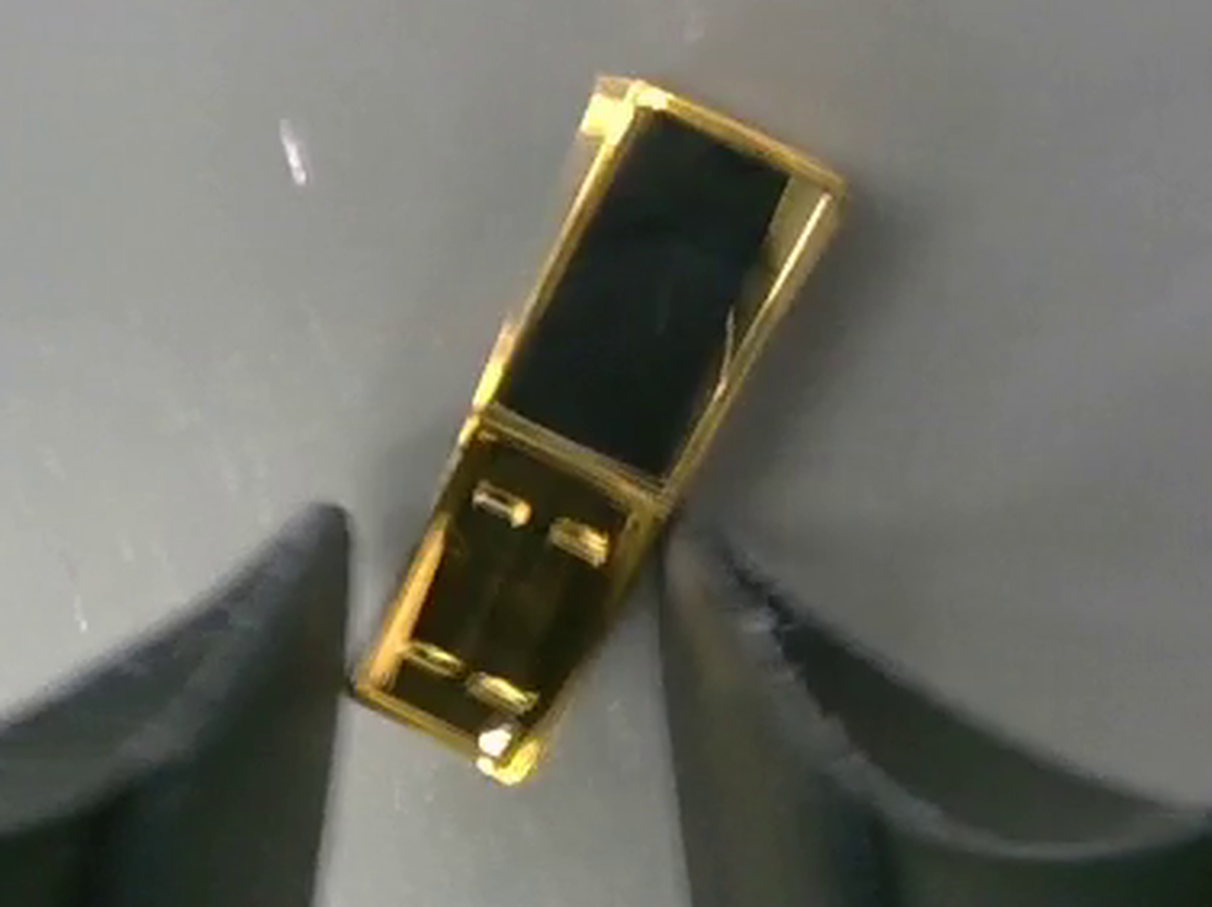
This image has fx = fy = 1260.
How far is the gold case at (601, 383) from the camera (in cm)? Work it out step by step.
Physical size ≈ 7.7 cm
Edge pixels: (428, 731), (733, 121)
Apparent size = √((733 − 428)² + (731 − 121)²) = 682 px
Depth = focal length × physical size / apparent size = 1260 × 7.7 / 682 = 14.2 cm
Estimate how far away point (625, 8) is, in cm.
13.9
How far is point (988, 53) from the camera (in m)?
0.133
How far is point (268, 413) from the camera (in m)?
0.158
